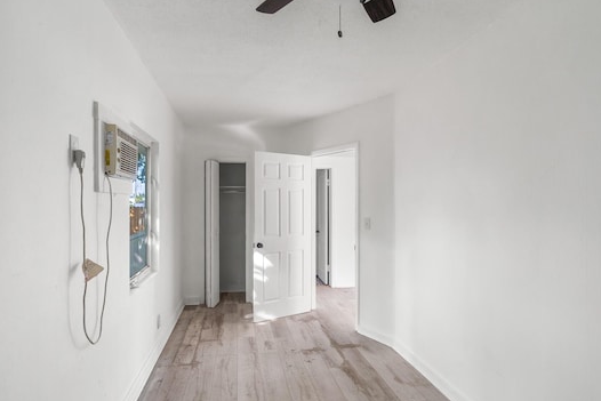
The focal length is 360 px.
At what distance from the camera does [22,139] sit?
115 cm

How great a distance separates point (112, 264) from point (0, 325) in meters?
1.00

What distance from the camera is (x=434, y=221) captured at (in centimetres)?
278

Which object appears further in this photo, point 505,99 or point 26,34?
point 505,99

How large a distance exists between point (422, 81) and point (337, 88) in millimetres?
730

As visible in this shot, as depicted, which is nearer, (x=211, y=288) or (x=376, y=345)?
(x=376, y=345)

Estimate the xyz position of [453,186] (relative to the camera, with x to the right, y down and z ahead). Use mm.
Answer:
(1060, -93, 2560)

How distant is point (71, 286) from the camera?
150 centimetres

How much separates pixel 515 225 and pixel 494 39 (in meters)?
1.09

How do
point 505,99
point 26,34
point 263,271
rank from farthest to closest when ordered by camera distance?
point 263,271, point 505,99, point 26,34

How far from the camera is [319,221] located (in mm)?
6293

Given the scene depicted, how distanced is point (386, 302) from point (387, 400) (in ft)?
3.68

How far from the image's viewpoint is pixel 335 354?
320 cm

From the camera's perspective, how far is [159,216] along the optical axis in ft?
10.6

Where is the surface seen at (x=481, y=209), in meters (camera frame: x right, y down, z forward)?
(1.11, 0.06, 2.27)

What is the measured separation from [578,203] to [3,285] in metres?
2.23

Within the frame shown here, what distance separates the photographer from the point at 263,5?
4.96 ft

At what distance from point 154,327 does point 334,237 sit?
326 centimetres

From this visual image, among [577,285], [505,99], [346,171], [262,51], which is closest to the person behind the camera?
[577,285]

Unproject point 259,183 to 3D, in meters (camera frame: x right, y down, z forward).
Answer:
(-0.47, -0.19, 4.07)

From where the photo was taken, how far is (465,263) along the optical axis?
2.41 meters

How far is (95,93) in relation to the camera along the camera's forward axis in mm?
1786

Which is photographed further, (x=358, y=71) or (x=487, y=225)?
(x=358, y=71)
